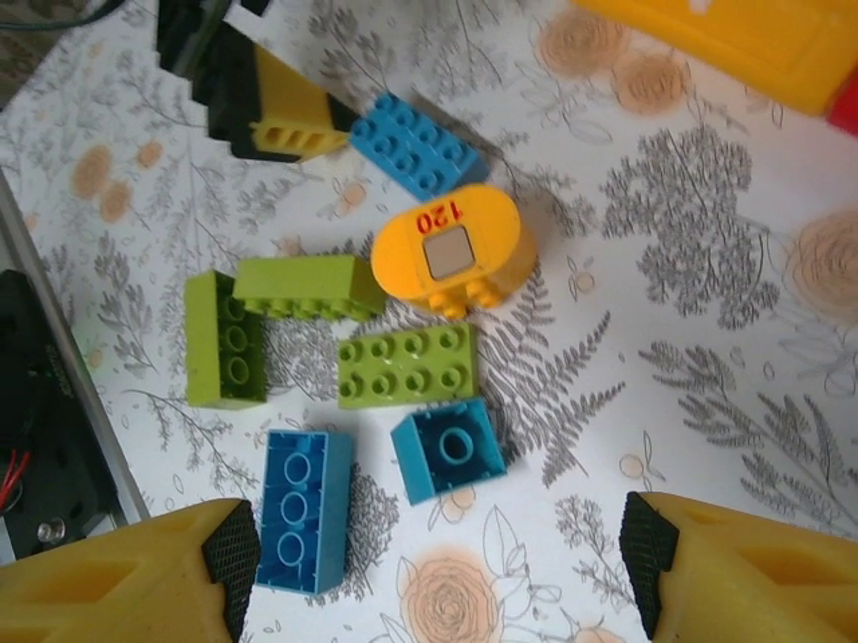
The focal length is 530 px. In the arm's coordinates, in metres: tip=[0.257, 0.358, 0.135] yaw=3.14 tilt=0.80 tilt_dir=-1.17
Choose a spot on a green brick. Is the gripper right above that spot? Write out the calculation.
Green brick: pixel (424, 365)
Going straight down, the gripper lands at: (554, 492)
Error right in the picture: about -0.048 m
Error up in the picture: about 0.052 m
Picture right, in the arm's axes = (cos(yaw), sin(yaw)) = (cos(3.14), sin(3.14)) = (-1.000, 0.002)
Picture up, in the arm's axes = (-sin(yaw), cos(yaw)) = (-0.002, -1.000)
Move = error right * picture right + error up * picture up = -0.048 * (-1.000, 0.002) + 0.052 * (-0.002, -1.000) = (0.048, -0.052) m
New position = tip + move = (0.257, 0.358) + (0.048, -0.052) = (0.305, 0.306) m
Length of the move = sqrt(0.048^2 + (-0.052)^2) = 0.071 m
Lined up (within 0.02 m)? 0.071 >= 0.02, so no
